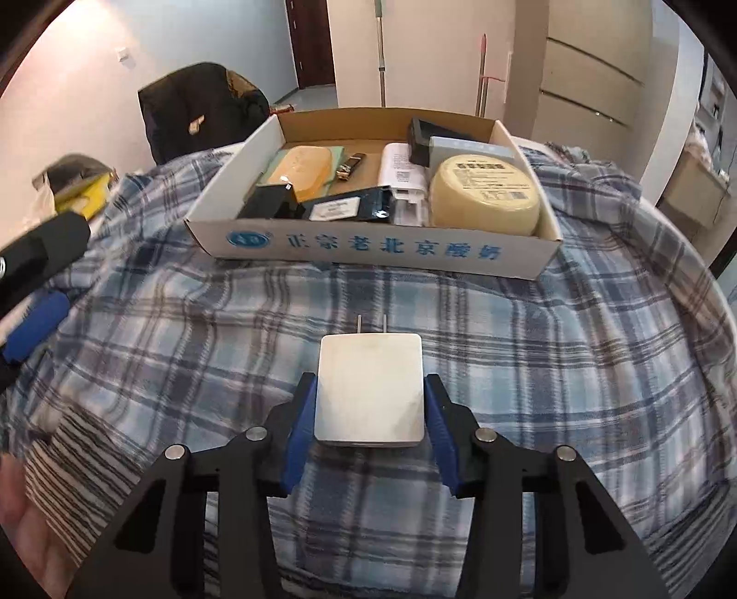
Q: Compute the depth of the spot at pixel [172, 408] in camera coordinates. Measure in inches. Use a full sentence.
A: The camera is separated from the spot at pixel [172, 408] by 5.1 inches.
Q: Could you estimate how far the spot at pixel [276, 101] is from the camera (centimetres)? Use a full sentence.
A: The range from the camera to the spot at pixel [276, 101] is 274.7 centimetres.
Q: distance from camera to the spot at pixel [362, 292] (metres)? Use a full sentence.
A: The distance from the camera to the spot at pixel [362, 292] is 0.158 metres.
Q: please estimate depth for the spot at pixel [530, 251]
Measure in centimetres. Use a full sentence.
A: The camera sees the spot at pixel [530, 251] at a depth of 14.2 centimetres.
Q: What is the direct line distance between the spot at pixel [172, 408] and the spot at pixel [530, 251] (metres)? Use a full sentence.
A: The direct distance between the spot at pixel [172, 408] and the spot at pixel [530, 251] works out to 0.227 metres.
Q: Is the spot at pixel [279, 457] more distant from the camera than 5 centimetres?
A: Yes.
